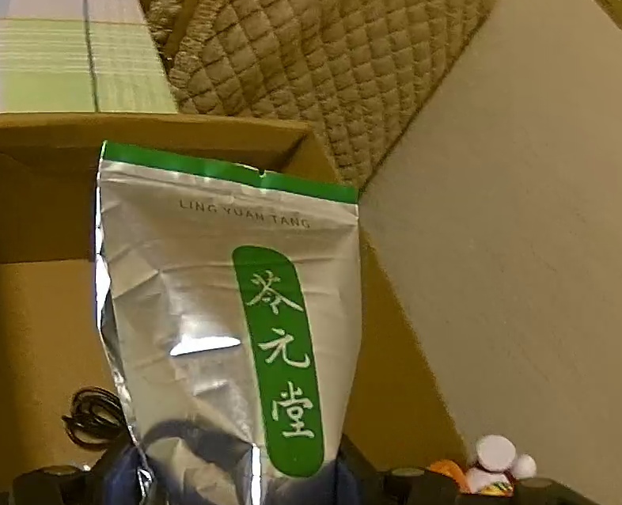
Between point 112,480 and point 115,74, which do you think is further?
point 115,74

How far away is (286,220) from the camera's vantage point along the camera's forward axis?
161mm

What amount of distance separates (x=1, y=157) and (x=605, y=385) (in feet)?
2.22

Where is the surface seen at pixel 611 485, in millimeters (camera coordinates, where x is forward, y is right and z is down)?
(627, 385, 279)

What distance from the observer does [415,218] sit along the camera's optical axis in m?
0.91

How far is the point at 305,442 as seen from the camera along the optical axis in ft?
0.41

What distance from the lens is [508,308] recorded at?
2.521 ft

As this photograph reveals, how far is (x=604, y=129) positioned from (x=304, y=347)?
2.119 feet

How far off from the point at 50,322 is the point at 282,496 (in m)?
0.26

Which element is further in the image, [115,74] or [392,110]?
[392,110]

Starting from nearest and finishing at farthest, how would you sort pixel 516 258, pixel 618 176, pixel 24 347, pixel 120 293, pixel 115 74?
1. pixel 120 293
2. pixel 24 347
3. pixel 115 74
4. pixel 618 176
5. pixel 516 258

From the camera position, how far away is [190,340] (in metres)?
0.13

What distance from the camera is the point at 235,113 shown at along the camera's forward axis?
0.74 m

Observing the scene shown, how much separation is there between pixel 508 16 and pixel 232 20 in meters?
0.39

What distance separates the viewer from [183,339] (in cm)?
13.0

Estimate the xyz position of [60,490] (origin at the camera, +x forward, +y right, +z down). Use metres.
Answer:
(0.086, -0.041, 0.040)

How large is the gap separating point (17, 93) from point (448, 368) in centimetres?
68.9

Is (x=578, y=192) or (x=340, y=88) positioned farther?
(x=340, y=88)

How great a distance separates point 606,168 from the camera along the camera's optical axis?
0.65 meters

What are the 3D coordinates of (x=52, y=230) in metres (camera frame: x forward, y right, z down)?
(0.324, -0.152, -0.015)

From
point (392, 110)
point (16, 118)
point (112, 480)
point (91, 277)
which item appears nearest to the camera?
point (112, 480)

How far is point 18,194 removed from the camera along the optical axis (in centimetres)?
28.1

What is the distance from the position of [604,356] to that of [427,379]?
0.48 m
